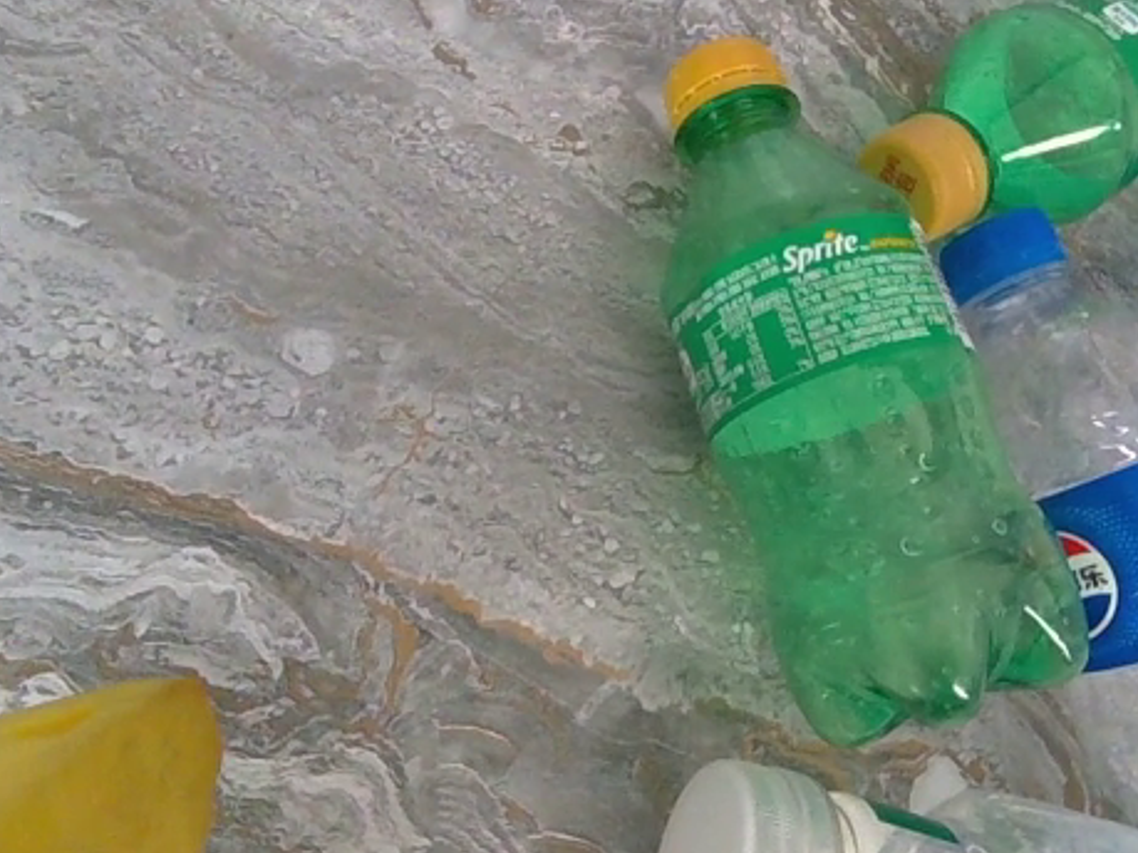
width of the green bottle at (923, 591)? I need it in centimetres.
5.6 cm.

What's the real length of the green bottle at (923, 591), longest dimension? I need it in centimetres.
15.7 cm.

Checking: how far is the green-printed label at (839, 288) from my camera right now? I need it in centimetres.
19.3 cm.

